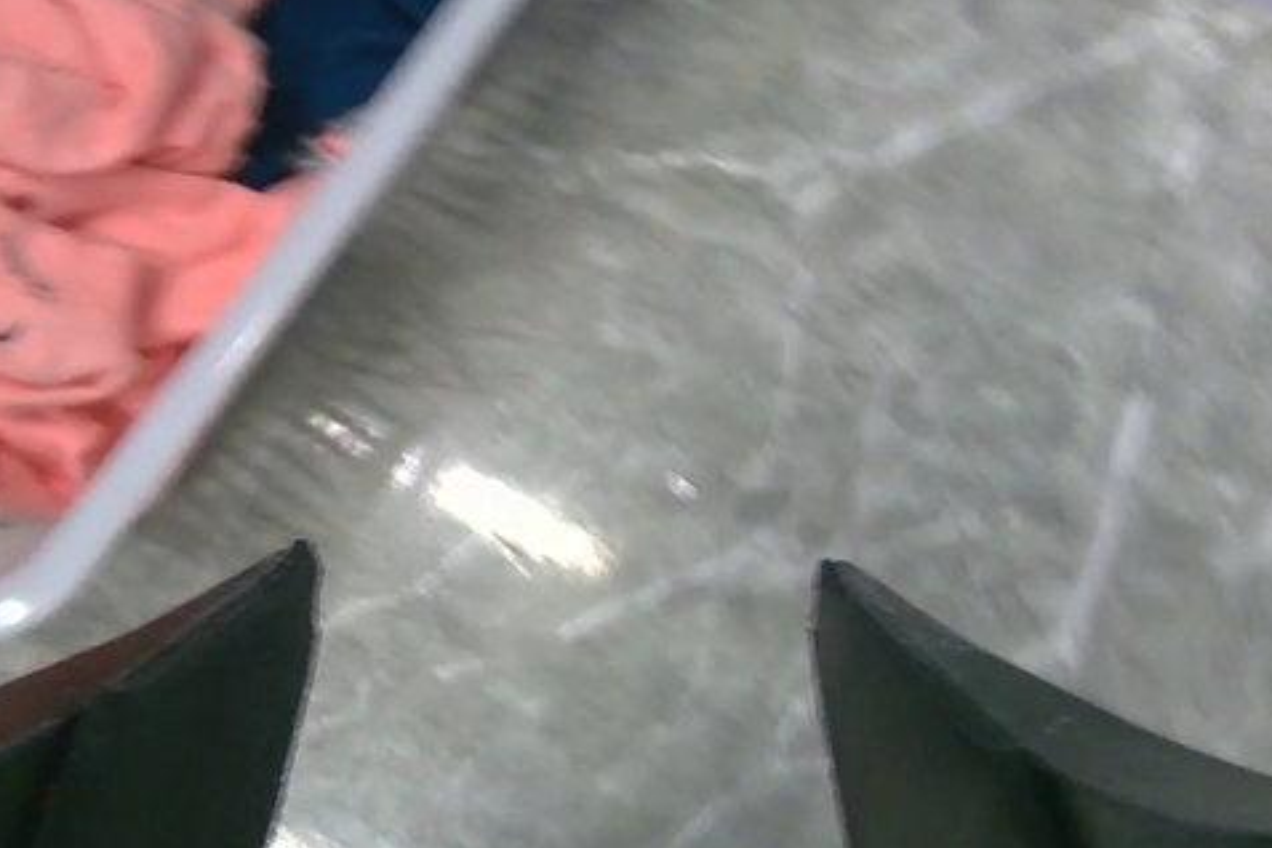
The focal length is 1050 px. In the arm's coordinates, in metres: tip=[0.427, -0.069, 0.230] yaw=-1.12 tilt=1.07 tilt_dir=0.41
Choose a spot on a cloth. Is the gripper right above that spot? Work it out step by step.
Cloth: at (12, 62)
Spot straight below the gripper: (549, 624)
Offset right in the image ≈ -0.154 m
Offset up in the image ≈ 0.151 m
Image right, in the arm's axes = (cos(yaw), sin(yaw)) = (cos(-1.12), sin(-1.12)) = (0.436, -0.900)
Image up, in the arm's axes = (-sin(yaw), cos(yaw)) = (0.900, 0.436)
Move = offset right × image right + offset up × image up = -0.154 × (0.436, -0.900) + 0.151 × (0.900, 0.436) = (0.069, 0.204) m
New position = tip + move = (0.427, -0.069) + (0.069, 0.204) = (0.496, 0.135) m
Length of the move = √(0.069² + 0.204²) = 0.215 m
Lined up (within 0.02 m)? 0.215 ≥ 0.02, so no
